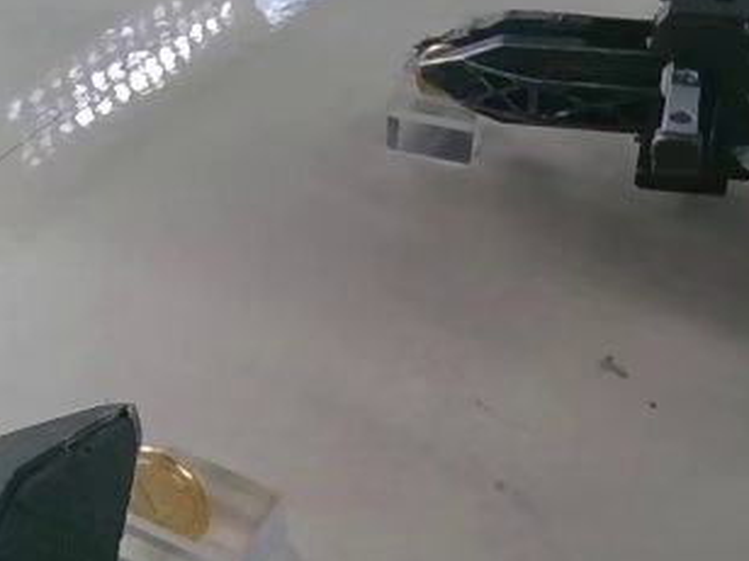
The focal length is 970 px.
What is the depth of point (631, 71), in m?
0.269
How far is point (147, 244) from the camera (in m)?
0.272
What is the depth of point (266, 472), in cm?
22.0
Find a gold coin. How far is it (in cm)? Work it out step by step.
Position in the image: (169, 494)
Edge pixels: (157, 522), (185, 468)
Apparent size = √((185 - 157)² + (522 - 468)²) = 61 px
Actual size ≈ 1.2 cm
Depth = focal length · actual size / apparent size = 970 · 1.2 / 61 = 19.1 cm
